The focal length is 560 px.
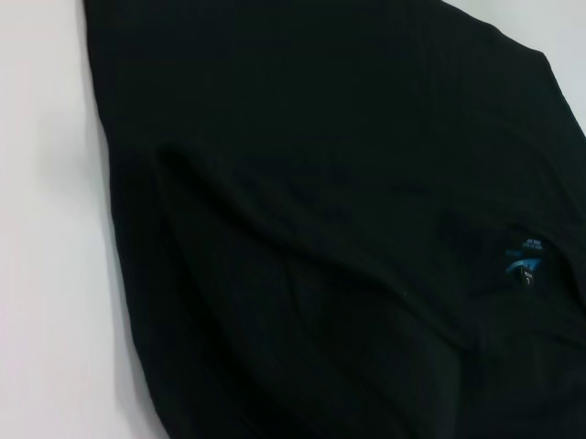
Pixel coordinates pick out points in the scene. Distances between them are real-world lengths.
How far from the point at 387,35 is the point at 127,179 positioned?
0.871 feet

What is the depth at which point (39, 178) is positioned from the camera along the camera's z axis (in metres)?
0.199

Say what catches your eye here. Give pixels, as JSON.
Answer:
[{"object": "shirt", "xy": [320, 230]}]

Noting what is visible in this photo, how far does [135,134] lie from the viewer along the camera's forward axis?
0.228 m

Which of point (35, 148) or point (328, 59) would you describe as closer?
point (35, 148)

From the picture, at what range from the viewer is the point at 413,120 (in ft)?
1.226

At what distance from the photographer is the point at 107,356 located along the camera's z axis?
18.1 centimetres

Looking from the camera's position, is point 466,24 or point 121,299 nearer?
point 121,299

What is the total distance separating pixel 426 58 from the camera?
16.84 inches

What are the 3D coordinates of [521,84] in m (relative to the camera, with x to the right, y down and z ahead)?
(0.213, -0.126, 0.512)

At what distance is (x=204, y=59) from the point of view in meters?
0.279

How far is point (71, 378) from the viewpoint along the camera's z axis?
172 millimetres

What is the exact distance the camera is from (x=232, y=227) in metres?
0.231

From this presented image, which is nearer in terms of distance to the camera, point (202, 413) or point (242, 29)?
point (202, 413)

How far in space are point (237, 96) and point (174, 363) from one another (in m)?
0.145

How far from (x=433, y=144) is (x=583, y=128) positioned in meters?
0.283

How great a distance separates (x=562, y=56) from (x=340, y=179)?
485 mm

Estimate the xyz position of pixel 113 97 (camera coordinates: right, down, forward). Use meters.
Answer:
(-0.072, -0.052, 0.234)
